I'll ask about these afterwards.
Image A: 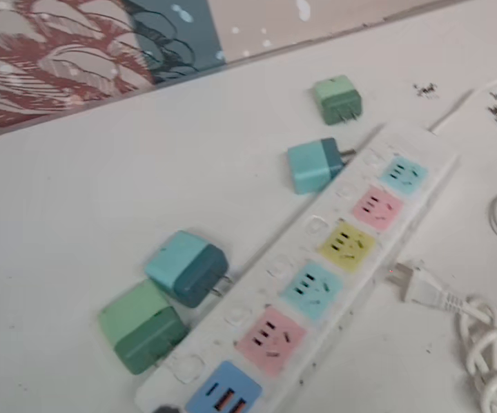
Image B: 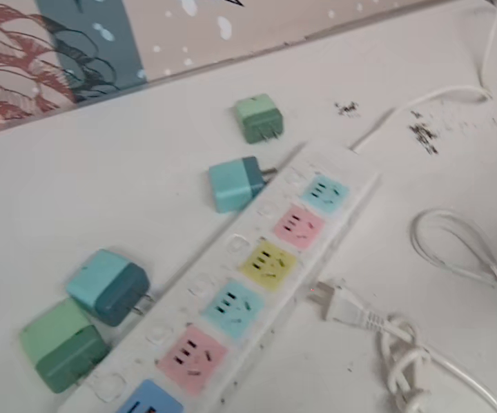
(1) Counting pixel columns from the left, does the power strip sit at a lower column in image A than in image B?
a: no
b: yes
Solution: a
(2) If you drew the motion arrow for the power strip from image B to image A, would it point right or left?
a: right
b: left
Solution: a
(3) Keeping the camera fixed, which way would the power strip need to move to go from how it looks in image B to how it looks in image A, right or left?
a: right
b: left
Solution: a
